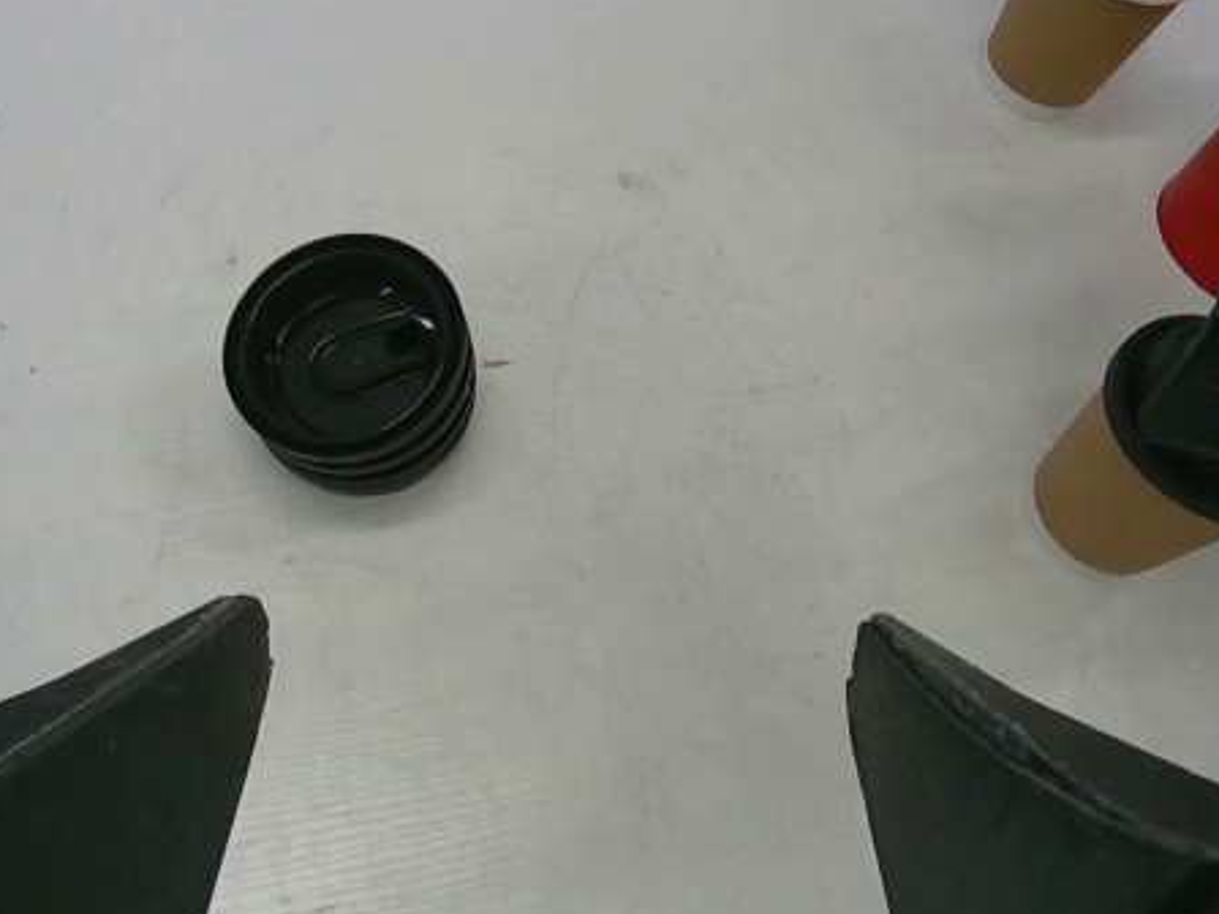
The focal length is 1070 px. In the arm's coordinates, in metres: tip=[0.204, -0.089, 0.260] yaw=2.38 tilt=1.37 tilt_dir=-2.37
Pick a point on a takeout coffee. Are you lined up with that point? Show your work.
Takeout coffee: pixel (1100, 504)
Where the gripper would land, going straight down: (457, 883)
Gap right in the picture ≈ 0.245 m
Gap up in the picture ≈ 0.148 m
Picture right, in the arm's axes = (cos(yaw), sin(yaw)) = (cos(2.38), sin(2.38)) = (-0.724, 0.690)
Picture up, in the arm's axes = (-sin(yaw), cos(yaw)) = (-0.690, -0.724)
Move = gap right × picture right + gap up × picture up = 0.245 × (-0.724, 0.690) + 0.148 × (-0.690, -0.724) = (-0.279, 0.062) m
Target = tip + move = (0.204, -0.089) + (-0.279, 0.062) = (-0.075, -0.027) m
Length of the move = √((-0.279)² + 0.062²) = 0.286 m
Lined up (within 0.02 m)? 0.286 ≥ 0.02, so no
